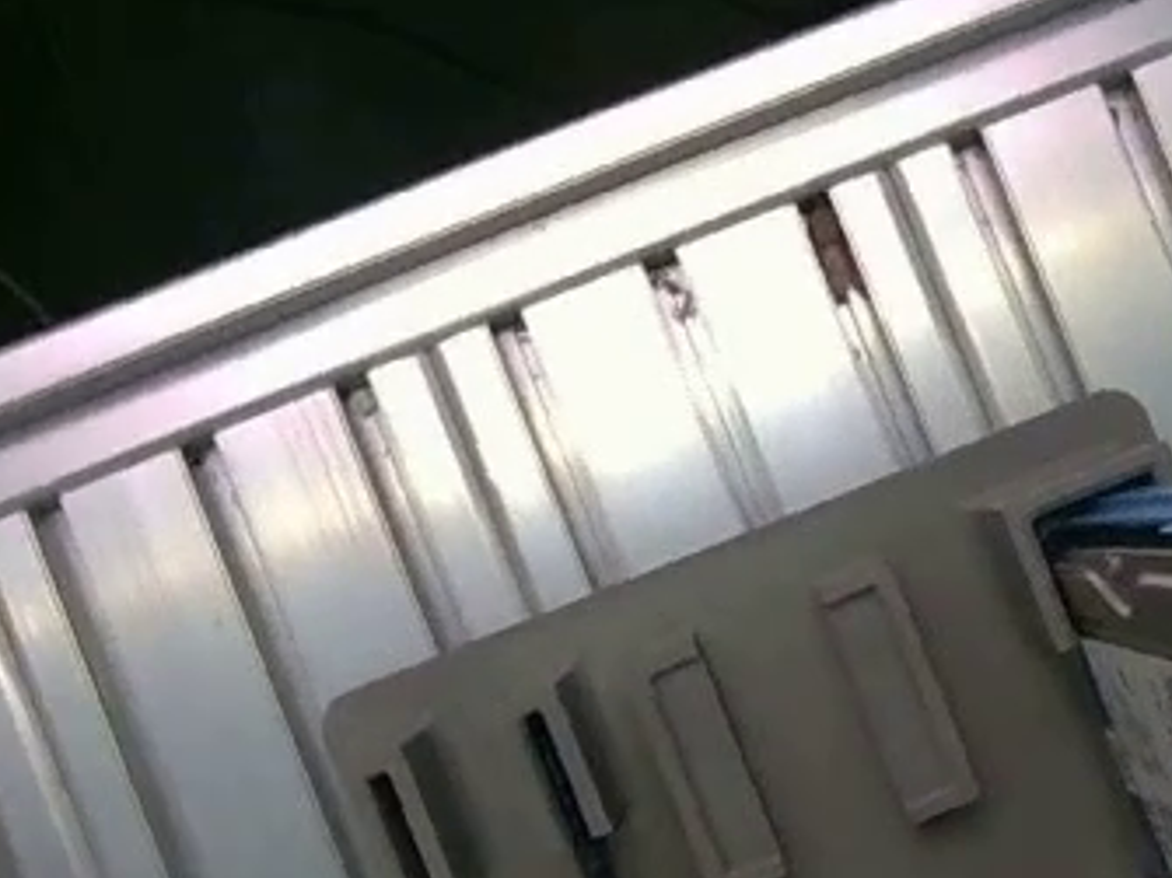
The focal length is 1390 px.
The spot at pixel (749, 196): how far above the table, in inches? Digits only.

0.0

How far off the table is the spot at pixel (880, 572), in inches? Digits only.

0.7

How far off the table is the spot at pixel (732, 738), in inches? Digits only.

0.6

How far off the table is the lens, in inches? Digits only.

13.1

